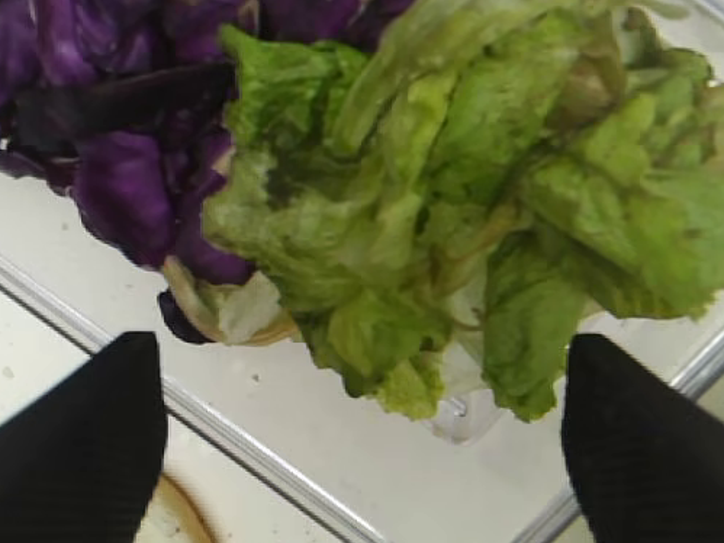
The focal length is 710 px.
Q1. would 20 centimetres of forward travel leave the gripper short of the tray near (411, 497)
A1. no

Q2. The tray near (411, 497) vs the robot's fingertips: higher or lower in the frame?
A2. In the frame, the tray near (411, 497) appears lower than the robot's fingertips.

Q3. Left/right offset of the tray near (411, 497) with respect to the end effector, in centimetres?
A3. Roughly 1.4 centimetres to the right for the tray near (411, 497).

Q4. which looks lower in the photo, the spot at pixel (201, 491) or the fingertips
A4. In the photo, the spot at pixel (201, 491) appears lower than the fingertips.

